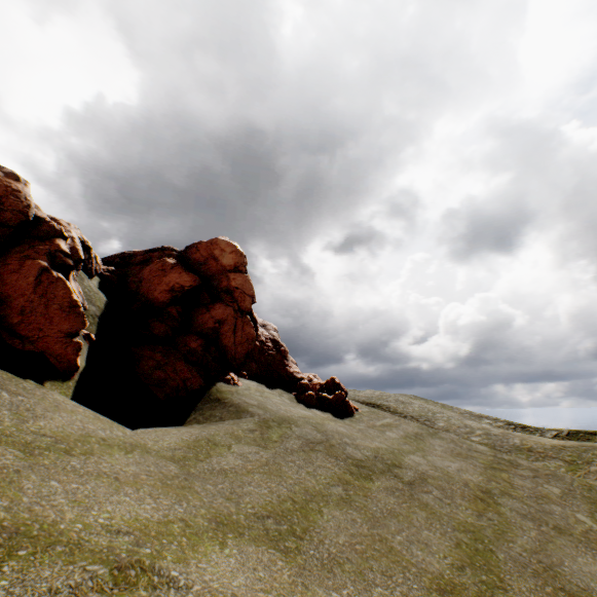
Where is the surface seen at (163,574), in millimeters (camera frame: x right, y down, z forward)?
(-1586, 3264, 3955)

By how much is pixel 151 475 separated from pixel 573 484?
1550 centimetres

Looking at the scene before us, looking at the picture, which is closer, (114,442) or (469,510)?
(114,442)

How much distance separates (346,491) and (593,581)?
600cm

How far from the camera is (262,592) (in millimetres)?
4638

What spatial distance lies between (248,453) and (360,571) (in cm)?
432

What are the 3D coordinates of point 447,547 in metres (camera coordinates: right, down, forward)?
(3.50, 5.84, 7.80)

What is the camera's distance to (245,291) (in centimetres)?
1897

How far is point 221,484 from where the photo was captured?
750cm

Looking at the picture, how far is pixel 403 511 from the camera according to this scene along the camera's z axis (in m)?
8.86

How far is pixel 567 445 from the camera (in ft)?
94.2

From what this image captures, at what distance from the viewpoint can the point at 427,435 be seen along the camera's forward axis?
15814mm

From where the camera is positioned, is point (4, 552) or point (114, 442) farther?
point (114, 442)

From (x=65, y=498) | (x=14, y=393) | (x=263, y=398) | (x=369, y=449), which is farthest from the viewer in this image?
(x=263, y=398)

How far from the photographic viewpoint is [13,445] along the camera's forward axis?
18.7ft

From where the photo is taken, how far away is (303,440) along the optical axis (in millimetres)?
11360

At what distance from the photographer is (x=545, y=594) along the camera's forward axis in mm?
7092

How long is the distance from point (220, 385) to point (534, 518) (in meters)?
11.9

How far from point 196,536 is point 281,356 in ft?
49.1

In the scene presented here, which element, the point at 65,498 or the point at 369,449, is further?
the point at 369,449

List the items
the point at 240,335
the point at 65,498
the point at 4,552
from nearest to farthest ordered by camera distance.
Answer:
1. the point at 4,552
2. the point at 65,498
3. the point at 240,335

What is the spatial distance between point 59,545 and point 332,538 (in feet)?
16.5

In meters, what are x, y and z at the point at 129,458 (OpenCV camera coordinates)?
(-3.55, 3.38, 7.02)
